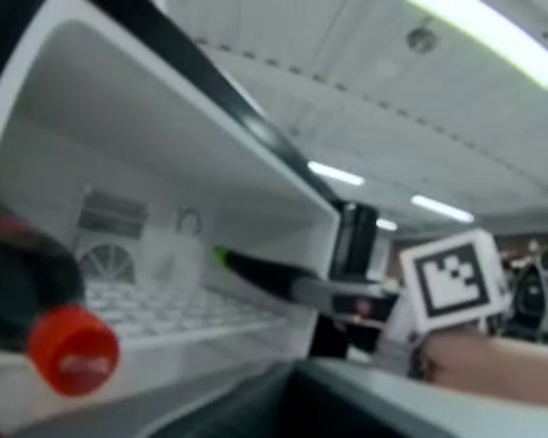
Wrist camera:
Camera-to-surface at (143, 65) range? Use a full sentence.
Seen from the camera, the surface at (143, 65) lies at a depth of 12.1 centimeters.

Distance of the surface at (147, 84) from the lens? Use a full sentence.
Along the camera's viewing axis, the surface at (147, 84) is 13.7 centimeters out.

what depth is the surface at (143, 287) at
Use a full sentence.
Relative to the camera, the surface at (143, 287) sits at a depth of 36.6 centimeters.

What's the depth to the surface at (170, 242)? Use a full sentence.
The distance from the camera to the surface at (170, 242) is 41.6 centimeters.

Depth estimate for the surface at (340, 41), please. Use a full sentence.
The surface at (340, 41) has a depth from the camera of 210.0 centimeters.

